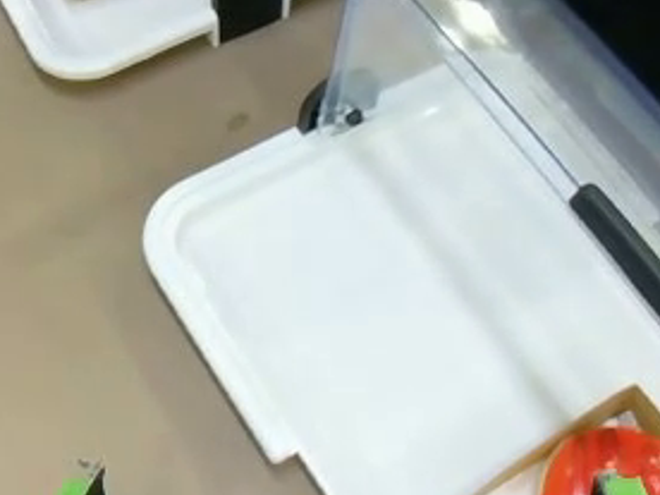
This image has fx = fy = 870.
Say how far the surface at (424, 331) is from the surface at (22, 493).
25.5 cm
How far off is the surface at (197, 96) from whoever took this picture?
59.1 cm
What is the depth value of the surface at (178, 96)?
58.9 cm
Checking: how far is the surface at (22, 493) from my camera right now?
45.6 cm
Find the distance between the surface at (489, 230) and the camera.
55.6 cm
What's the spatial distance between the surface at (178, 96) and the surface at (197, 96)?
1.3 cm
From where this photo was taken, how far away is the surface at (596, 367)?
51.9 cm
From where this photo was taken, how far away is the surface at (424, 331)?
51.8 cm
